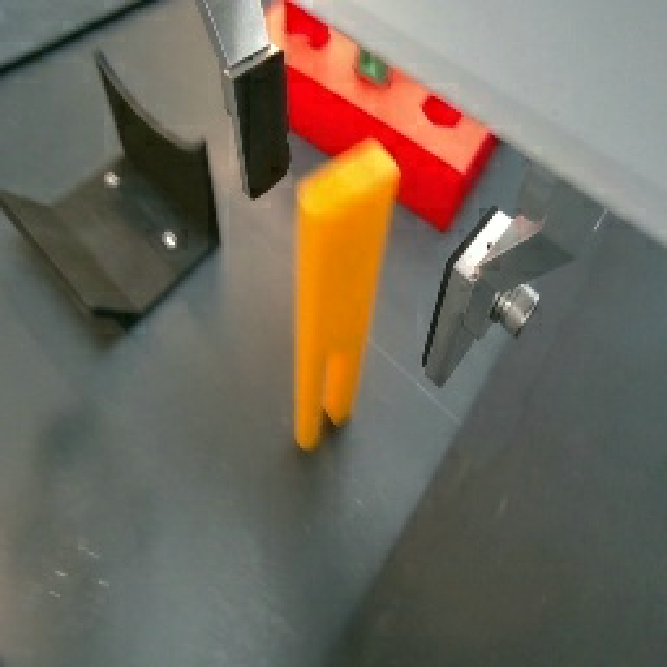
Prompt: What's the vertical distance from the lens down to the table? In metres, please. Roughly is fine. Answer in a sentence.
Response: The lens's height over the table is 0.25 m.

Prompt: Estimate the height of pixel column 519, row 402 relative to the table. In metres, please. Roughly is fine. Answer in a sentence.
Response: Pixel column 519, row 402 is 0.03 m above the table.

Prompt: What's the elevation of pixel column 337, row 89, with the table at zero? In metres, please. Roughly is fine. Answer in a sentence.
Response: Pixel column 337, row 89 is 0.05 m above the table.

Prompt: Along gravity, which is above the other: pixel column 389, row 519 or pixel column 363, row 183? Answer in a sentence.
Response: Of pixel column 389, row 519 and pixel column 363, row 183, pixel column 363, row 183 is higher.

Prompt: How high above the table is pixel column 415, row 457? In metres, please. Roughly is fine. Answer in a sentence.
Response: Measured up from the table, pixel column 415, row 457 is at 0.00 m.

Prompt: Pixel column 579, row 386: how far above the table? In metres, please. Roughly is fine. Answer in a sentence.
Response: Relative to the table, the height of pixel column 579, row 386 is 0.06 m.

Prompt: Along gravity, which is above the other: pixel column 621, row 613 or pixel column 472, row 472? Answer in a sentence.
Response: The one that's higher is pixel column 621, row 613.

